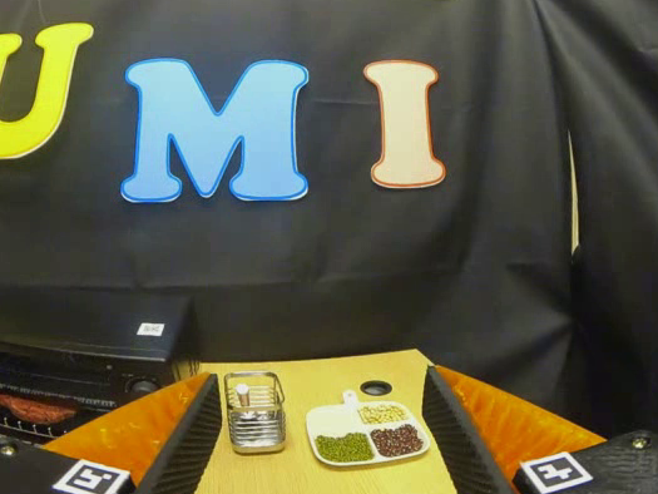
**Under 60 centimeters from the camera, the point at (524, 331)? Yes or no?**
no

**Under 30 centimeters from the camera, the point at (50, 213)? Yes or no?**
no

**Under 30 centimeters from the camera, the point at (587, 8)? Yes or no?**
no

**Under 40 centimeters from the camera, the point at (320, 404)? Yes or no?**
no

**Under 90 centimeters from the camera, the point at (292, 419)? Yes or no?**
yes

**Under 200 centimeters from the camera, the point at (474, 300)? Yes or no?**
yes

